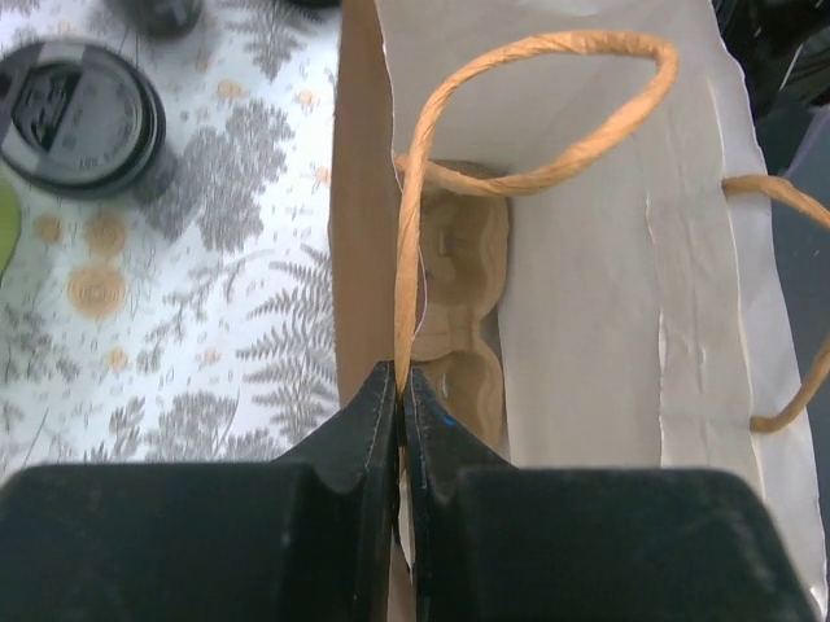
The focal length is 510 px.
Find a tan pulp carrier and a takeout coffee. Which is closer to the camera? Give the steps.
Tan pulp carrier: pixel (453, 312), depth ≈ 34.4 cm
Takeout coffee: pixel (81, 100), depth ≈ 27.6 cm
Compare the depths: 27.6 < 34.4
Closer: takeout coffee
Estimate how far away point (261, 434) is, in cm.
39.0
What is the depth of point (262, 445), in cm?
39.0
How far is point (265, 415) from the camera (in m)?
0.391
